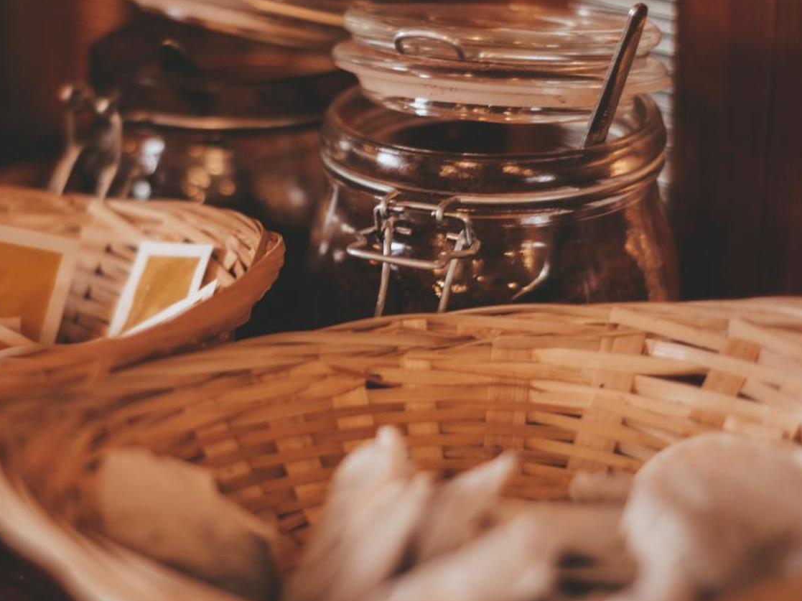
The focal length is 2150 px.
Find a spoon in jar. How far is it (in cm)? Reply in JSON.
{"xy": [616, 76], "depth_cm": 64.4}
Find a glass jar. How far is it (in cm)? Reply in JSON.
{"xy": [217, 82], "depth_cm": 76.4}
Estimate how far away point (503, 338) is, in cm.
63.2
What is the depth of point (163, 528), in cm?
55.0
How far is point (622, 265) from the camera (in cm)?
67.8
